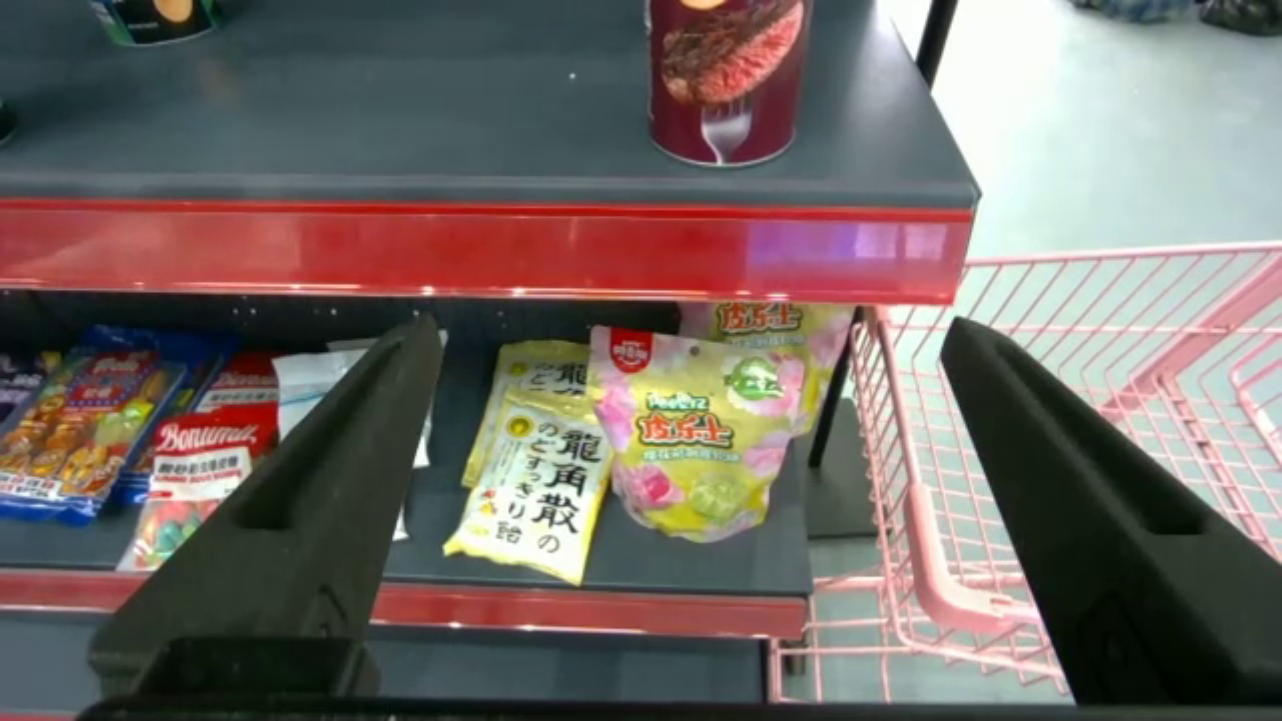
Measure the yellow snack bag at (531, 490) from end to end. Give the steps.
Real size ≈ 17.8 cm
Opposite edges: (513, 564), (555, 395)
Size in pixels = √((555 − 513)² + (564 − 395)²) = 174 px
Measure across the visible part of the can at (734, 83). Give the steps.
Real size ≈ 5.9 cm
Opposite edges: (652, 83), (800, 83)
Size in pixels = 800 − 652 = 148 px
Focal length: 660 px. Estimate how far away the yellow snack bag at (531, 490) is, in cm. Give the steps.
Depth = focal length × real size / size in pixels = 660 × 17.8 / 174 = 67.5 cm
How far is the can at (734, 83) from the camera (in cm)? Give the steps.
Depth = focal length × real size / size in pixels = 660 × 5.9 / 148 = 26.3 cm
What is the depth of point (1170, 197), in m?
1.876
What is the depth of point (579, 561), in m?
0.594
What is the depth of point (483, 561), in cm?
60.5
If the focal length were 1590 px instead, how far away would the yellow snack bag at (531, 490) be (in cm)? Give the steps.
Depth = focal length × real size / size in pixels = 1590 × 17.8 / 174 = 162.7 cm
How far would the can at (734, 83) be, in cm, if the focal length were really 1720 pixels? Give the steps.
Depth = focal length × real size / size in pixels = 1720 × 5.9 / 148 = 68.6 cm
